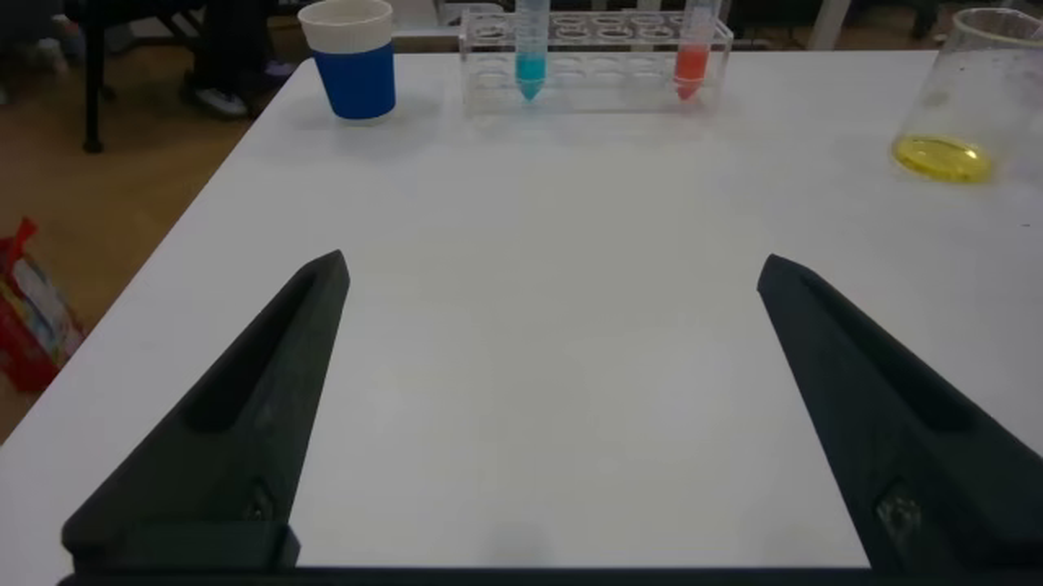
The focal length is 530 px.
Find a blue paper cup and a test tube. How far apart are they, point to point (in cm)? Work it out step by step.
Blue paper cup: at (349, 26), depth ≈ 41.2 cm
Test tube: at (530, 87), depth ≈ 47.8 cm
Difference across the image ≈ 14.6 cm
Depth difference = 47.8 − 41.2 = 6.6 cm
Total distance = √(difference across the image² + depth difference²) = √(14.6² + 6.6²) = 16.0 cm
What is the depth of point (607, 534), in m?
0.22
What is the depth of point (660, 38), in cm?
48.2
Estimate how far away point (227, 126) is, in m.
2.06
